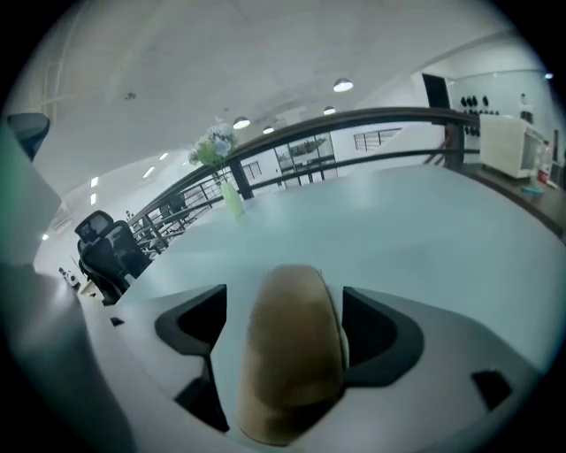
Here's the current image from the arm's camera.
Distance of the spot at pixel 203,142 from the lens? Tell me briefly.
0.34 m from the camera.
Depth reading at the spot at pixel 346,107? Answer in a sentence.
The depth is 4.44 m.
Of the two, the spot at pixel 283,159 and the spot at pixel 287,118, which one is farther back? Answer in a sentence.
The spot at pixel 283,159 is further.
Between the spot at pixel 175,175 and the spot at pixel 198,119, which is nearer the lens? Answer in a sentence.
Pretty sure it's the spot at pixel 198,119.
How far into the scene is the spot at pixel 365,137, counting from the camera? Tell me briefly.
Depth: 4.63 m.
